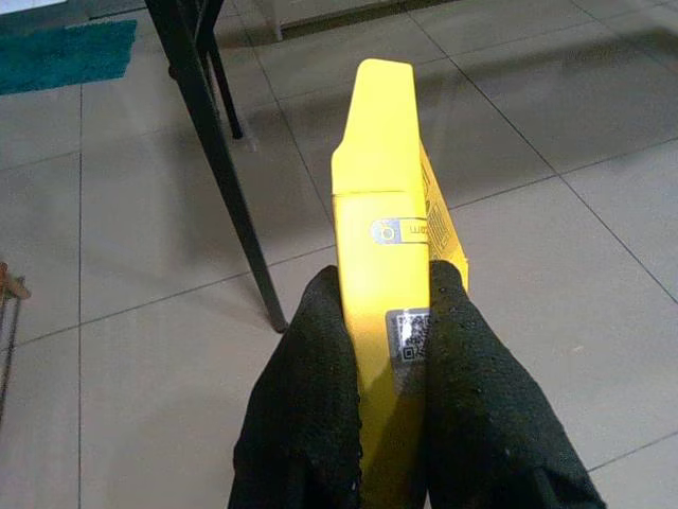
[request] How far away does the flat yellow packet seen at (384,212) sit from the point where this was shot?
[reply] Maybe 8.4cm.
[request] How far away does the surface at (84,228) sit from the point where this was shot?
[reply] Maybe 100.6cm.
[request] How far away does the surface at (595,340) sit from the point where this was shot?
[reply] Maybe 82.0cm.
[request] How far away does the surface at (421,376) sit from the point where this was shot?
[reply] Maybe 7.3cm.
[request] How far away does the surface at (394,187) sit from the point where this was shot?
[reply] Maybe 8.6cm.
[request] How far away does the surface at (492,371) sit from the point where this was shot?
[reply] Maybe 6.3cm.
